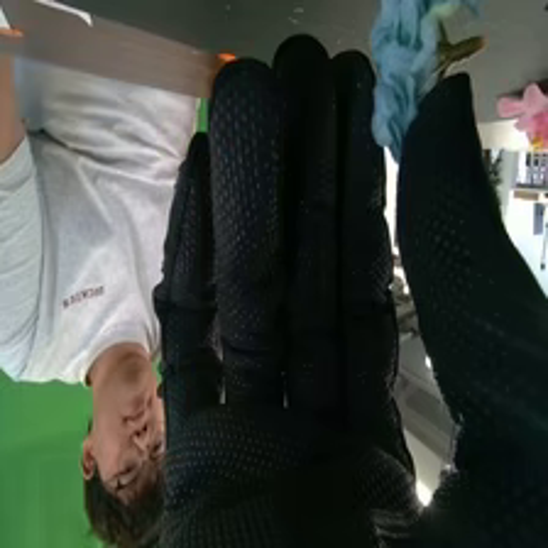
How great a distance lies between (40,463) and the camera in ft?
3.475

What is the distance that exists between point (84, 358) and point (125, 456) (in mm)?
147

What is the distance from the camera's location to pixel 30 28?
16.9 cm

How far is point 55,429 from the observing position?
3.557 feet

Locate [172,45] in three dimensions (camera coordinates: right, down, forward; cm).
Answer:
(-7.1, -8.7, 18.7)

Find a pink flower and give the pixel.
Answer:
(527, 113)

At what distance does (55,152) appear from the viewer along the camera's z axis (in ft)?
1.679

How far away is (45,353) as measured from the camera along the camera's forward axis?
539 mm

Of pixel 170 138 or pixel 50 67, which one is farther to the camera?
pixel 170 138

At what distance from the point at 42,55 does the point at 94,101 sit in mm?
370

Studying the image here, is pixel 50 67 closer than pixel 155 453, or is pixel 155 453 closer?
pixel 50 67

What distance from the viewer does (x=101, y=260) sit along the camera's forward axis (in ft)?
1.855

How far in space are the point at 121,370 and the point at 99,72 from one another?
45.4 cm

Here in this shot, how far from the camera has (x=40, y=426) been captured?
1.063 m

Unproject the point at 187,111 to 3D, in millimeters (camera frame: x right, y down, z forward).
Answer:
(-209, -212, 645)

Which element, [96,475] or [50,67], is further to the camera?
[96,475]

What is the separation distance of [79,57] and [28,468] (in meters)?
1.258

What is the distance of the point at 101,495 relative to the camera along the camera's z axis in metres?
0.591

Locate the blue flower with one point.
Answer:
(407, 67)
